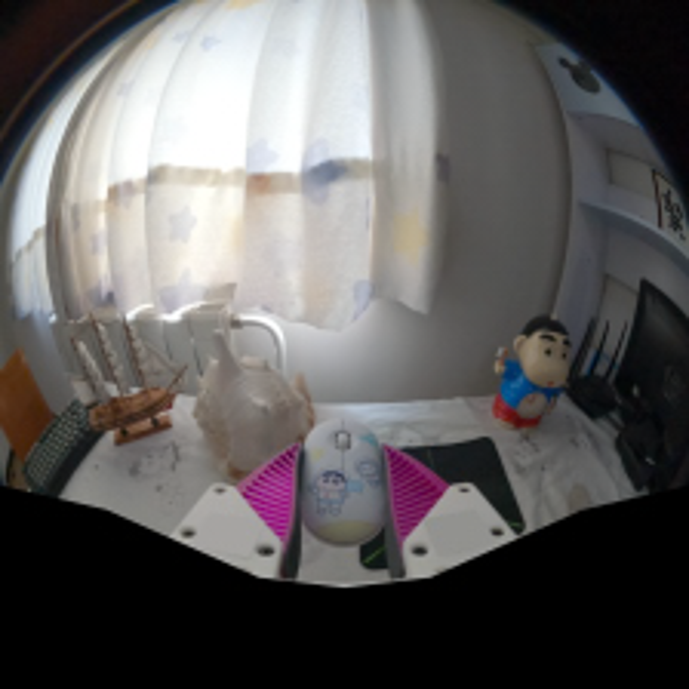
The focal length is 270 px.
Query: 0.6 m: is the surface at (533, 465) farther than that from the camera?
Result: no
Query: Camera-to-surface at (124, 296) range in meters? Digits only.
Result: 0.517
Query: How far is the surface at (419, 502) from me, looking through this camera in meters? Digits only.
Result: 0.089
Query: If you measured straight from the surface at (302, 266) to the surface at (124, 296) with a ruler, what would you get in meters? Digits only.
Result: 0.498
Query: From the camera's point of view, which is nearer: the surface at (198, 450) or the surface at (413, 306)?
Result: surface at (198, 450)
